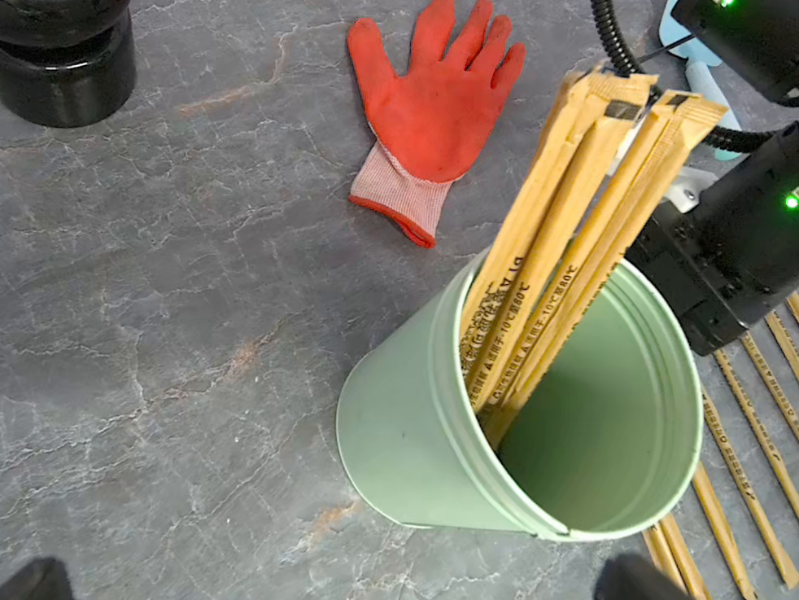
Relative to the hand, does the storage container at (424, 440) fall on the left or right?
Confirmed: right.
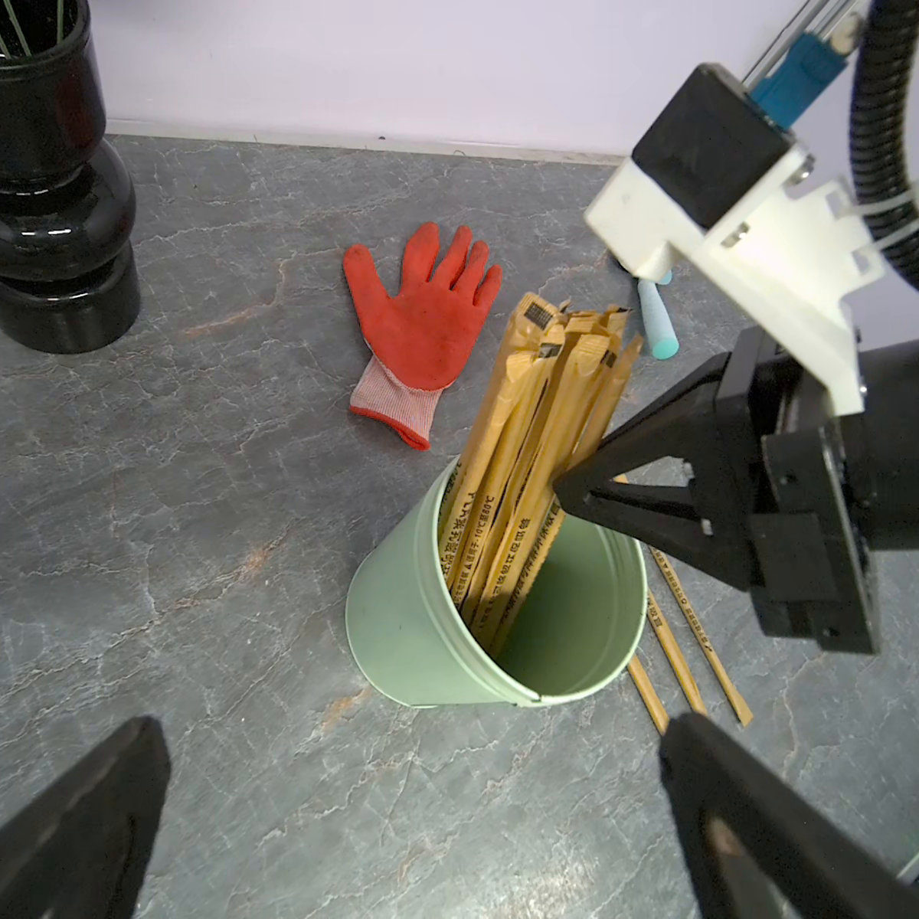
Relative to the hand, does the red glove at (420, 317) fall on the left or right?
Confirmed: right.
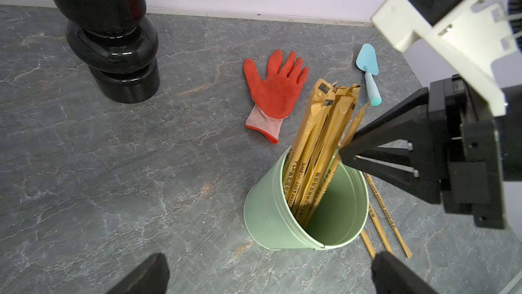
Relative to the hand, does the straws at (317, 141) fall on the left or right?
Confirmed: right.
